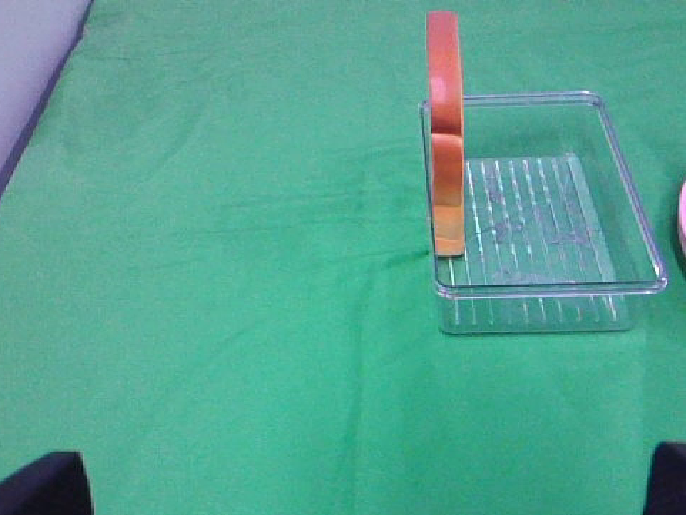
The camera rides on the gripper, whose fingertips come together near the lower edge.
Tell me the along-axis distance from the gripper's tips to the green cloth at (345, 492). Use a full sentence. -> Only counting the approach direction, the green cloth at (345, 492) is forward of the fingertip plane by 221 mm.
